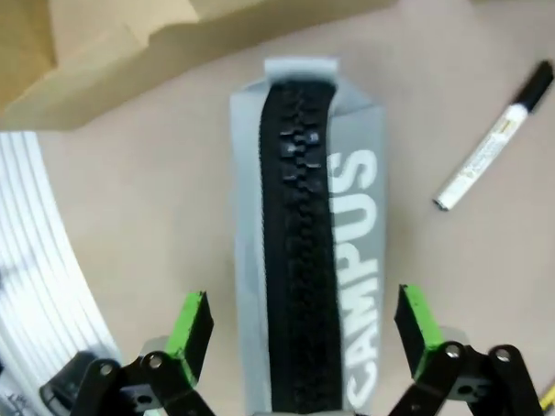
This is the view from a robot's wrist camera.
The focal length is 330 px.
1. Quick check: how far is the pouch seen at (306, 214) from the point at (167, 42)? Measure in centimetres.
10.1cm
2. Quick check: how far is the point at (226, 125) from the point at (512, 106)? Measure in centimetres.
18.4cm
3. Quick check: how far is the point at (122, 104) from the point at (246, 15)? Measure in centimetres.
11.3cm
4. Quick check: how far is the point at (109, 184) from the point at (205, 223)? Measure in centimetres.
7.6cm
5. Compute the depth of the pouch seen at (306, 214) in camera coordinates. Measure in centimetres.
11.5cm
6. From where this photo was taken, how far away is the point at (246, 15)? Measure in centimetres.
13.4cm
